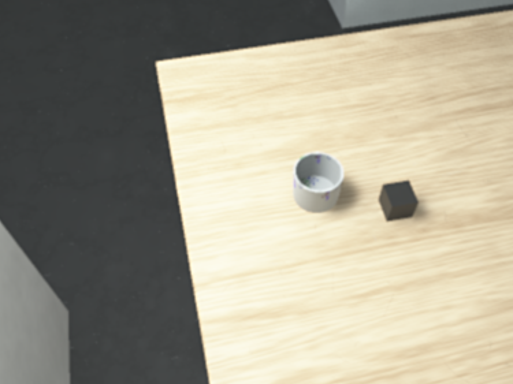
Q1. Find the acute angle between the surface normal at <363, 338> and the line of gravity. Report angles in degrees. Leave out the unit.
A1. 0

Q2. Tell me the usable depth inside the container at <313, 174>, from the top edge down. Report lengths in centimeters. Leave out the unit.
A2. 3.6

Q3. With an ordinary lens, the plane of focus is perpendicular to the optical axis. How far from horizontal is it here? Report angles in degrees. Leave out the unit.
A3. 35

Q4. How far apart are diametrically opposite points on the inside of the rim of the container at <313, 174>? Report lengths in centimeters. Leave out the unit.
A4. 4.6

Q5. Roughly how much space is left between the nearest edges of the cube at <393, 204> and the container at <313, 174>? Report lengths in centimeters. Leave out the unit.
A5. 4.0

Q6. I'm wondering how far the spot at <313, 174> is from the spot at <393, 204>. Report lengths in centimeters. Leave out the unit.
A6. 9.3

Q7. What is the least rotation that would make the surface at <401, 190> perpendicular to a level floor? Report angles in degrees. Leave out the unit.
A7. 90

